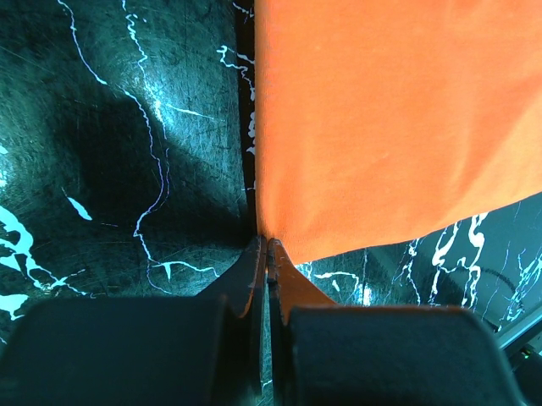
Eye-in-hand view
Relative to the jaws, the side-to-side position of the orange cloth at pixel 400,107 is 61mm right.
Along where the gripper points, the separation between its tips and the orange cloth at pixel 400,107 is 52mm.
